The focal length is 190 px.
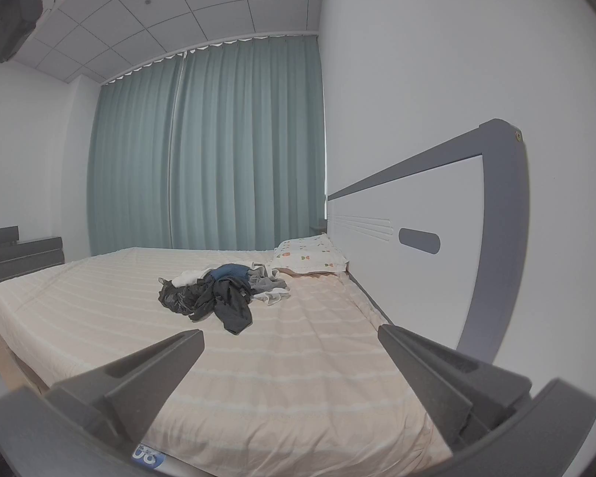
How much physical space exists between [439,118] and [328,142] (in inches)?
59.03

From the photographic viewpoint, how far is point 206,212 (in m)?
1.910

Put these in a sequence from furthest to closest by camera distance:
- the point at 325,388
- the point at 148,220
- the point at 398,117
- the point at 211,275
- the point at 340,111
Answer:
the point at 148,220 > the point at 340,111 > the point at 211,275 > the point at 398,117 > the point at 325,388

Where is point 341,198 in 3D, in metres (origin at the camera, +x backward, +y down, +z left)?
(-1.089, -0.229, -0.255)

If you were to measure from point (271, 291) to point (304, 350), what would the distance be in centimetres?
32.1

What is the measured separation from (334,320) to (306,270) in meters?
0.411

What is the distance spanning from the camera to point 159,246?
6.355ft

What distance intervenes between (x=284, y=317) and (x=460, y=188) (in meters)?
0.562

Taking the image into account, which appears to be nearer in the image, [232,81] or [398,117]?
[398,117]

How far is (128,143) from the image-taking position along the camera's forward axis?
5.722 ft

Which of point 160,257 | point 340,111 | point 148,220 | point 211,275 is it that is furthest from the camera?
point 148,220

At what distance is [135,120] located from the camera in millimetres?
1702

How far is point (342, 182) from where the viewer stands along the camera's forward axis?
112.2 cm

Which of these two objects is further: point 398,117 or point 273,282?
point 273,282

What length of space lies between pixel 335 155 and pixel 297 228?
2.920ft

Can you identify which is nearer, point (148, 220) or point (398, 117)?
point (398, 117)

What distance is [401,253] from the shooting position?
0.454 metres

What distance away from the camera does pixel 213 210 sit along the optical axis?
1.908 metres

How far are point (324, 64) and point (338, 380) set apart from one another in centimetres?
236.1

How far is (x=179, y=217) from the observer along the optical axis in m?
1.910

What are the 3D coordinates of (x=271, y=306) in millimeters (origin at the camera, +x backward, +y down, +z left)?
(-660, 242, 91)

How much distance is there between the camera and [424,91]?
11.92 inches

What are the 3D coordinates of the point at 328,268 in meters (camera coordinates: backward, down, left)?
(-0.974, 0.151, -0.155)
